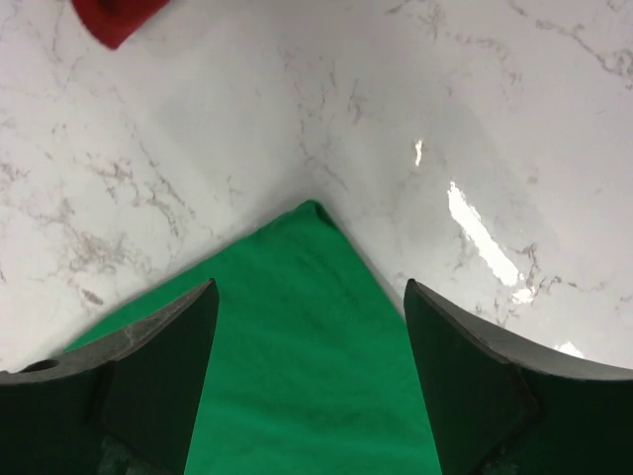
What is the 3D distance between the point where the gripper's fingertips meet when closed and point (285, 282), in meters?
0.037

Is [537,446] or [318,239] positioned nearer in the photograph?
[537,446]

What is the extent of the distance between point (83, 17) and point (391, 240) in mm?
139

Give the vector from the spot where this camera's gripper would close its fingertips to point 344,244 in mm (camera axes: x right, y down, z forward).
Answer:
(15, -18, 24)

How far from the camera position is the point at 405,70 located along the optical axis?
14.7 centimetres

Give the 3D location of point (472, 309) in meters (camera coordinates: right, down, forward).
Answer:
(0.072, 0.032, 0.176)

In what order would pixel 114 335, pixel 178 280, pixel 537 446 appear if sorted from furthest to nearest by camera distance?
pixel 178 280, pixel 114 335, pixel 537 446

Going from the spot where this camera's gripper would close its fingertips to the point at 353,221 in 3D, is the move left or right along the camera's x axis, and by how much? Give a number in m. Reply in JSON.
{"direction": "right", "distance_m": 0.019}

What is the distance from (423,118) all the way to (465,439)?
0.372ft

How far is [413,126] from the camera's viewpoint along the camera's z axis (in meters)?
0.154

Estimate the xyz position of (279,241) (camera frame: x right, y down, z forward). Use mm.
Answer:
(-16, 2, 175)

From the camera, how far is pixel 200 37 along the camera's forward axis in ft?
0.505

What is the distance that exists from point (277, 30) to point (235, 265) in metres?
0.103

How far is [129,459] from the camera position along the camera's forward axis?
79 mm

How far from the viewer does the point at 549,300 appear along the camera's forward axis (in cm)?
16.9

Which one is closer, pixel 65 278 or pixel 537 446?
pixel 537 446

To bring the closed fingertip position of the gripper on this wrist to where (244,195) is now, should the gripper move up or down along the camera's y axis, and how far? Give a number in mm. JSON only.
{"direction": "up", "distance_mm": 40}

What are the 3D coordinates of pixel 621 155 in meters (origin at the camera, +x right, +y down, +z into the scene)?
(0.117, -0.032, 0.146)

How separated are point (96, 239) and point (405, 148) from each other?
0.156 metres

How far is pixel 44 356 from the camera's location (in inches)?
8.91

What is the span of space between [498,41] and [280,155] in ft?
0.306

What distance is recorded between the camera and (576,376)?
6.1cm

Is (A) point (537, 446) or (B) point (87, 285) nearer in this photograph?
(A) point (537, 446)

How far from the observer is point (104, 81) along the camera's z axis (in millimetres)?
166

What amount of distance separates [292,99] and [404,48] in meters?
0.047

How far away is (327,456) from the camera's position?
21.6 centimetres

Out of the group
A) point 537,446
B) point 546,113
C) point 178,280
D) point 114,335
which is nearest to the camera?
point 537,446
